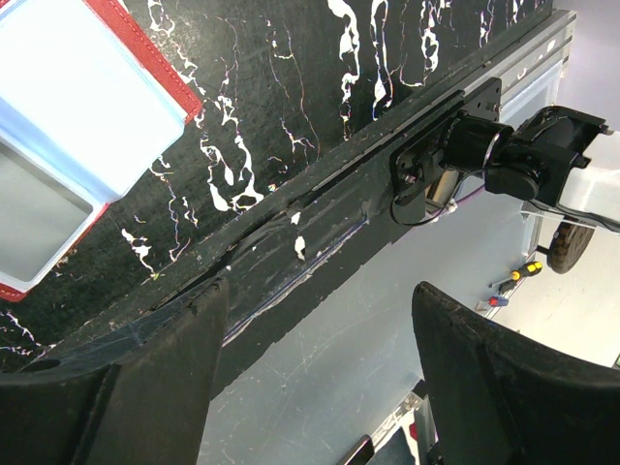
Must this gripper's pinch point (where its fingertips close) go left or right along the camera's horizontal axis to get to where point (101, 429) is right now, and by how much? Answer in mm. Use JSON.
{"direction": "left", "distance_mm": 36}

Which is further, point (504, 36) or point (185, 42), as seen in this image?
point (504, 36)

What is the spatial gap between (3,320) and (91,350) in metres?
0.208

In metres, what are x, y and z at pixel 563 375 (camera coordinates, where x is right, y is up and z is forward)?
(0.040, -0.022, 0.063)

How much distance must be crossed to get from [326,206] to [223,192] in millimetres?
118

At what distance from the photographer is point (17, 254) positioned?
0.736ft

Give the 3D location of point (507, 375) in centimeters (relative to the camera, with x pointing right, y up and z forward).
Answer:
(3.5, -2.5, 7.2)

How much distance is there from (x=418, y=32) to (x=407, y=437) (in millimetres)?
824

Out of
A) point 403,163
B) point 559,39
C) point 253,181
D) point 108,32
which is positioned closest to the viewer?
point 108,32

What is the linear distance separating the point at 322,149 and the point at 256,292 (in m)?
0.138

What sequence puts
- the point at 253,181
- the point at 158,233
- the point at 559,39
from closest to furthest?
the point at 158,233 < the point at 253,181 < the point at 559,39

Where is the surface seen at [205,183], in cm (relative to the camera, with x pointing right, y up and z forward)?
(-7.2, 3.4, 29.6)

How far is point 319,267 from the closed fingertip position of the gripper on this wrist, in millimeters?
271

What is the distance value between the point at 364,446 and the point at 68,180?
0.634 metres

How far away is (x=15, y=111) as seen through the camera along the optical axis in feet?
0.667

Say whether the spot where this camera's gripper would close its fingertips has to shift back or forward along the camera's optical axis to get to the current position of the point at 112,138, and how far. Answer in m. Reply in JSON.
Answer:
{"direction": "forward", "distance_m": 0.086}

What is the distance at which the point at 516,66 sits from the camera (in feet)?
1.738

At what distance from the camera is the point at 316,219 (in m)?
0.394

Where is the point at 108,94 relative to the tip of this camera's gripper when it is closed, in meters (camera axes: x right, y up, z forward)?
(-0.110, 0.093, 0.077)

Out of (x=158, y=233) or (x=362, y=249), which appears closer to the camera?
(x=158, y=233)

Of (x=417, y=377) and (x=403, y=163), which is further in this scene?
(x=417, y=377)

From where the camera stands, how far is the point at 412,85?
0.404 meters

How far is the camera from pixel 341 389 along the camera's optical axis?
563 millimetres

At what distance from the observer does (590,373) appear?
0.064 metres

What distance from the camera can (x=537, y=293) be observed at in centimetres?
277.0

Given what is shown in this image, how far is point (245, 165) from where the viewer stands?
0.312 metres

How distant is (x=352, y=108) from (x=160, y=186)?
178 mm
